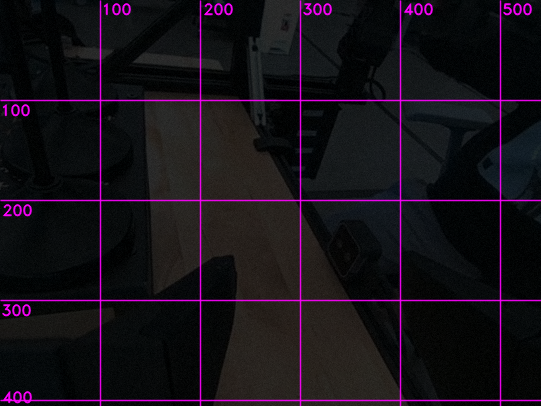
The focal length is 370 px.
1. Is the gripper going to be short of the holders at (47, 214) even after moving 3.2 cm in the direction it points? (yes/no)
Yes.
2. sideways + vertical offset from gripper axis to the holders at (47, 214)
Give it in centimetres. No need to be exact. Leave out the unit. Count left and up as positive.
[11, 0]
